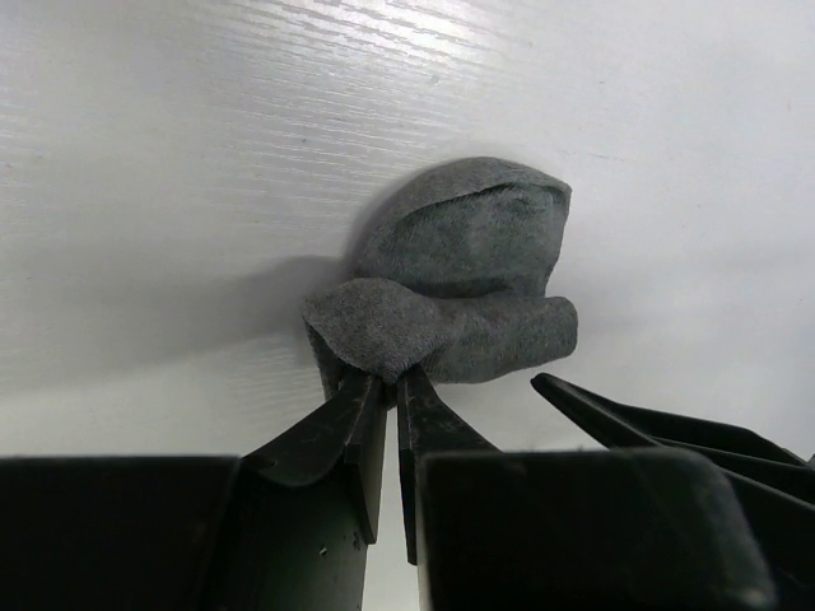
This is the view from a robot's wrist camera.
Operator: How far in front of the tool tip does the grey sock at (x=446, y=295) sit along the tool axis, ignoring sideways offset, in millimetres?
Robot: Approximately 36 mm
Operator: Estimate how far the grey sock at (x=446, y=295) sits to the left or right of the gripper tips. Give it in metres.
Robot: Right by 0.019 m
